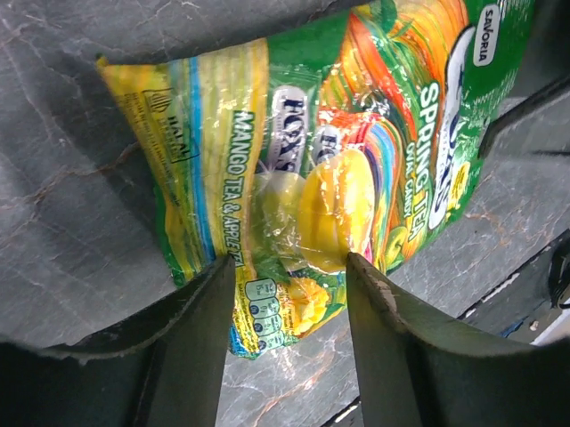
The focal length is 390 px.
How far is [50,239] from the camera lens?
4.82 inches

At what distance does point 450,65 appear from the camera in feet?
0.45

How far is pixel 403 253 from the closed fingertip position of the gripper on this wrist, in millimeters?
50

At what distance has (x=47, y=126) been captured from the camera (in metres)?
0.11

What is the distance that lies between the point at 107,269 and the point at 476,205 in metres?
0.21

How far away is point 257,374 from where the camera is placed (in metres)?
0.19

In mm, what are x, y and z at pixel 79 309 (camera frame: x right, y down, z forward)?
(-72, 33, 135)

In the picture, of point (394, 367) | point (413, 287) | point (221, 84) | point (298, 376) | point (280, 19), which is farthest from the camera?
point (413, 287)

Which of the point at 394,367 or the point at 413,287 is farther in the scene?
the point at 413,287

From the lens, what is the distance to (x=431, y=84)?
132 mm

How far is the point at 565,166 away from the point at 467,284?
12.4 cm

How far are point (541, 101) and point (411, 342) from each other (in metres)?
0.11

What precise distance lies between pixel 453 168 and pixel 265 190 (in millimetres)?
85

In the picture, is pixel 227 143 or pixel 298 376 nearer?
pixel 227 143

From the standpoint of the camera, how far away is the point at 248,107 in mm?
107

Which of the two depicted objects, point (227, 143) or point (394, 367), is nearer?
point (394, 367)

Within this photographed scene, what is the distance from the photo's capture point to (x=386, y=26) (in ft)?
0.39

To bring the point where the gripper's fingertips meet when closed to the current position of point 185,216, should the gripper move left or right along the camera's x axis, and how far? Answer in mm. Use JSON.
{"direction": "left", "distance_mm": 32}

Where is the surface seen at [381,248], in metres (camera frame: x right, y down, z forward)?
(0.037, 0.013, 0.146)

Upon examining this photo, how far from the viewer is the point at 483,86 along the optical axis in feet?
0.50

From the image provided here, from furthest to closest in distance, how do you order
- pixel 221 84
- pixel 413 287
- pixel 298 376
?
pixel 413 287 → pixel 298 376 → pixel 221 84

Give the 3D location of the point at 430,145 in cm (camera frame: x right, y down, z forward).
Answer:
(5.4, -2.5, 14.1)

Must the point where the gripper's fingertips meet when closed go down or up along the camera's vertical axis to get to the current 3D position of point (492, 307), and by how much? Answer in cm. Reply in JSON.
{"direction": "down", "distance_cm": 5.7}

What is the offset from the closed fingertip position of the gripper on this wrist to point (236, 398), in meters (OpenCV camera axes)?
(-0.025, 0.073, 0.041)

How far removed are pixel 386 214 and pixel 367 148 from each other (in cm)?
2.8

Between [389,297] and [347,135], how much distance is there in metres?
0.05

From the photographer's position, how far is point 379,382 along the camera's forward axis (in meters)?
0.09
